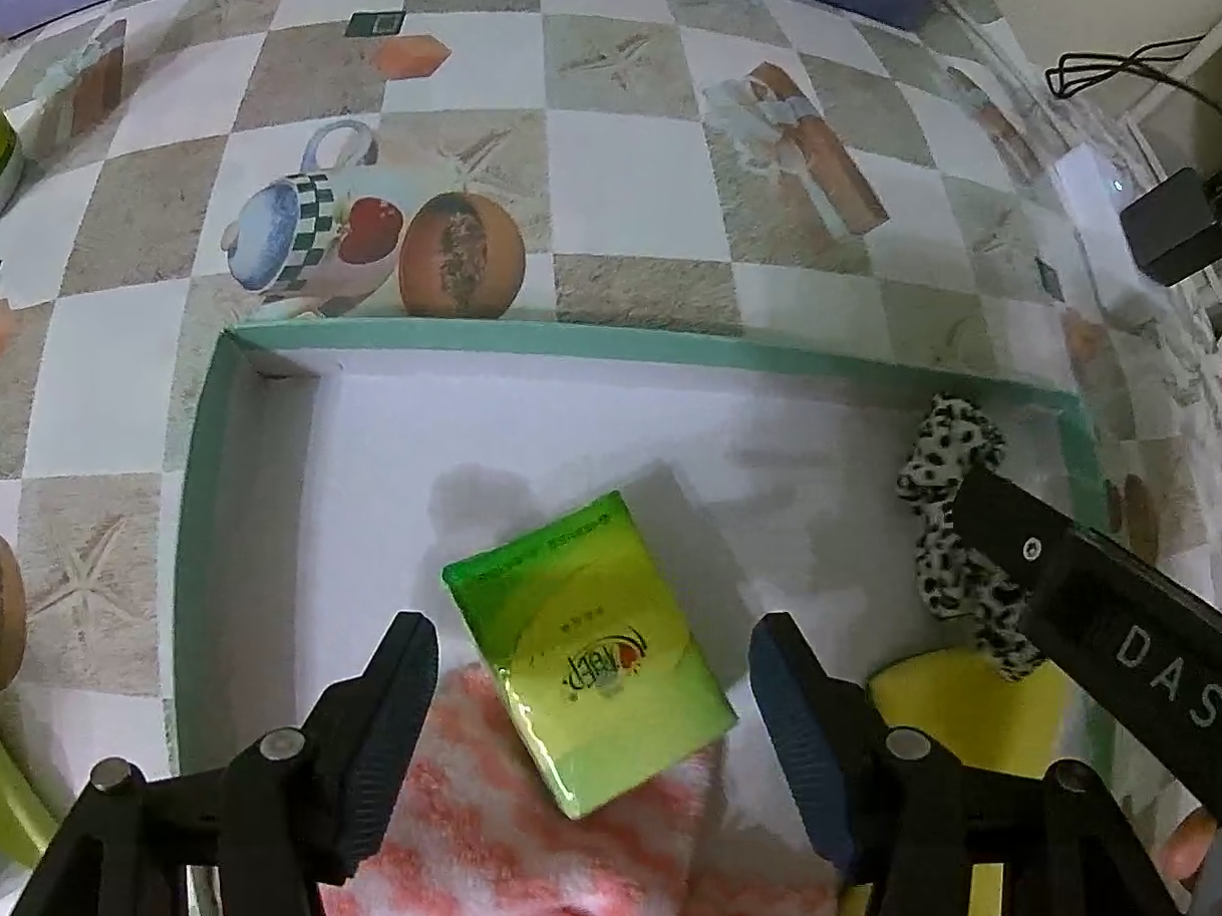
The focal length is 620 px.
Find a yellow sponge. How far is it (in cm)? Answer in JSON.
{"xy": [964, 706], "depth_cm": 14.5}
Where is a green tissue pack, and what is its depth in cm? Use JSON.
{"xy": [593, 661], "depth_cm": 13.1}
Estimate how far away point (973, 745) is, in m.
0.14
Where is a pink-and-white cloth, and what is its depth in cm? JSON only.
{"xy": [573, 912], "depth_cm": 11.4}
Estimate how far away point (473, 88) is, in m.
0.20
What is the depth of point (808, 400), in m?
0.19
